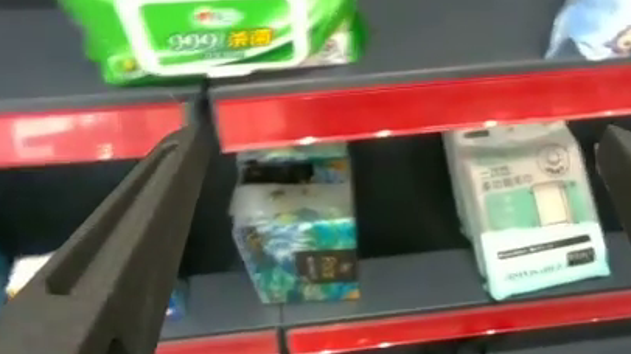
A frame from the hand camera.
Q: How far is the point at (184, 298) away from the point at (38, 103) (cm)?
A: 38.1 centimetres
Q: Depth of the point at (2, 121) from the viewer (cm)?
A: 38.2 centimetres
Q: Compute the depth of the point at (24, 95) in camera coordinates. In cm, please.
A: 38.3 centimetres
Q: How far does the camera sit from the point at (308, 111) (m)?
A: 0.381 metres
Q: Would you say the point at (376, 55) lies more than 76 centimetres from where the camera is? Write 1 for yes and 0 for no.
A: 0
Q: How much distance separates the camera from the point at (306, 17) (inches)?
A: 13.5 inches
